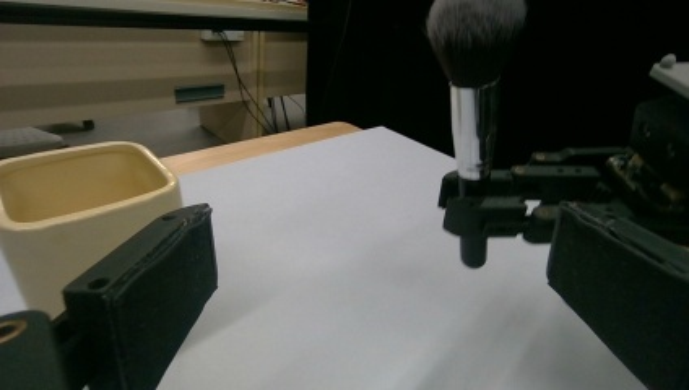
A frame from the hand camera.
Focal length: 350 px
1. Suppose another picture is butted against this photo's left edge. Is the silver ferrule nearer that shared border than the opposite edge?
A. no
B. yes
A. no
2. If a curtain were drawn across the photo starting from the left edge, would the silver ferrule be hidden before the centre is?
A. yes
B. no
B. no
